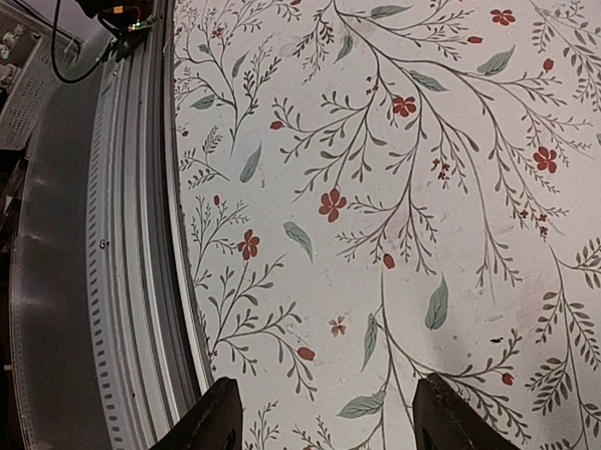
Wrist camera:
Which way, and how far, should the hand shift sideways to be centered on the metal rail located at (122, 281), in mm? left 189 mm
Going 67 mm along the direction the fingers point: short of the metal rail located at (122, 281) still? Write 1 for yes and 0 for no. 1
